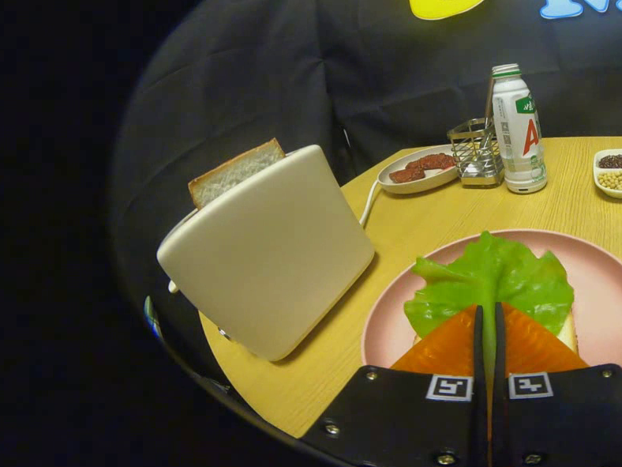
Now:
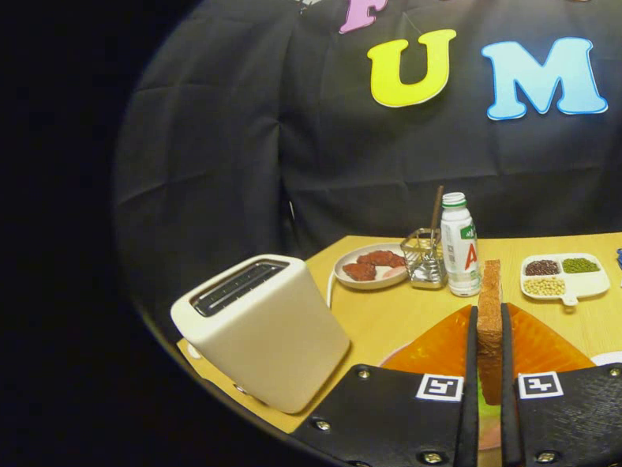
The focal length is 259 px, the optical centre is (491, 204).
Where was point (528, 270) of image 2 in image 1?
[602, 163]
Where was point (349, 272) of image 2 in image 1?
[394, 178]
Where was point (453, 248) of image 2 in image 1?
[508, 126]
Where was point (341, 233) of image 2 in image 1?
[395, 148]
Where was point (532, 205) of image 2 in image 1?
[604, 106]
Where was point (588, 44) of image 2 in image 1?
out of view
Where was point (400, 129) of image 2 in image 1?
[448, 38]
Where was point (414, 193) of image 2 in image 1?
[469, 96]
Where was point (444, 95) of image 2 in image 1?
[490, 2]
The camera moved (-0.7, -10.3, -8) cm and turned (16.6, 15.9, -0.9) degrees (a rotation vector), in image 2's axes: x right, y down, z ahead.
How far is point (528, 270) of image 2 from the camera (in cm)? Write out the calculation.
Same point in image 1: (602, 163)
Lens distortion: too large to triangulate
Estimated depth ~ 49.8 cm
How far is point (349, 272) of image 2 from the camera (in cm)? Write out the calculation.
Same point in image 1: (394, 178)
Lens distortion: too large to triangulate
Estimated depth ~ 51.1 cm
